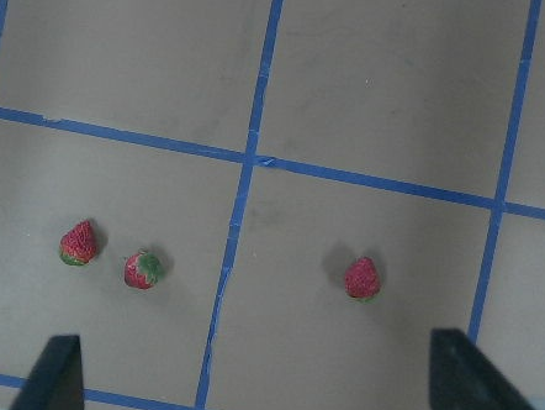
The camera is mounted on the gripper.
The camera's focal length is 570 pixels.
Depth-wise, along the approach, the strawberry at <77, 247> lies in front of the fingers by 332 millimetres.
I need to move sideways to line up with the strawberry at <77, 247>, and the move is 131 millimetres left.
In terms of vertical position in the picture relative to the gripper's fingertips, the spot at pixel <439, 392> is further down.
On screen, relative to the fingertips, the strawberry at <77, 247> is higher.
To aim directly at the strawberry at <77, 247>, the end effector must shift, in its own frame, down.
